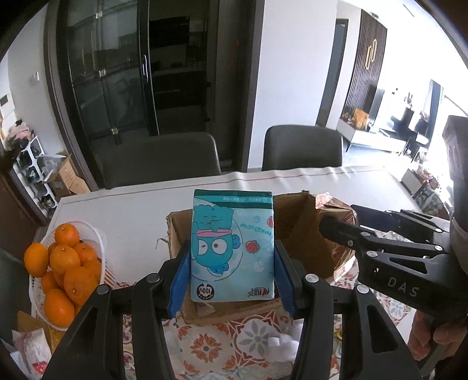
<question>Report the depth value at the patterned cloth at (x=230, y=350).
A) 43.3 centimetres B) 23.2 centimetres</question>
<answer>B)</answer>
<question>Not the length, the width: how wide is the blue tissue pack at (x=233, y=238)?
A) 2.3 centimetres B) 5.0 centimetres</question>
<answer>B)</answer>
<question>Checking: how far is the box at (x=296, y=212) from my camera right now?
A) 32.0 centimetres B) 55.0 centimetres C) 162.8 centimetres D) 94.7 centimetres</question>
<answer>A)</answer>
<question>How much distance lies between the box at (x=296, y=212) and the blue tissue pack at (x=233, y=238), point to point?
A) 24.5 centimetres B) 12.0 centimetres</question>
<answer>A)</answer>
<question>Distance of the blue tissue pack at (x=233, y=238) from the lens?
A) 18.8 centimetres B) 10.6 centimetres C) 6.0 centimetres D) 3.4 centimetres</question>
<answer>B)</answer>
